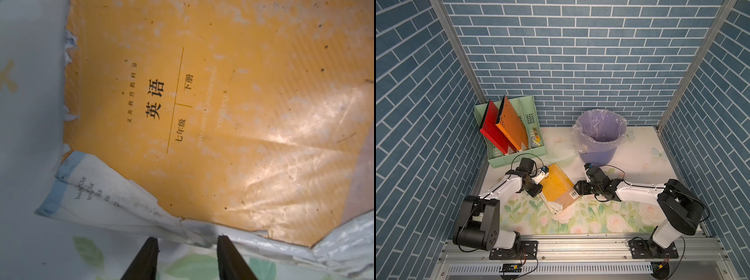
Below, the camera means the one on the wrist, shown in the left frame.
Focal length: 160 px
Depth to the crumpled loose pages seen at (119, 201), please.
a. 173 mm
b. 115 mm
b.

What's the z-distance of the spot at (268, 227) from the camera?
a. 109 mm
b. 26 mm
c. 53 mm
a.

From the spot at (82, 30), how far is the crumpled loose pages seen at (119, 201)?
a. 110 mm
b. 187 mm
a.

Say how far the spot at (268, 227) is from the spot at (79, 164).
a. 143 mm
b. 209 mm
a.

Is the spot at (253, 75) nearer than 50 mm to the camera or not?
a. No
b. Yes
a.

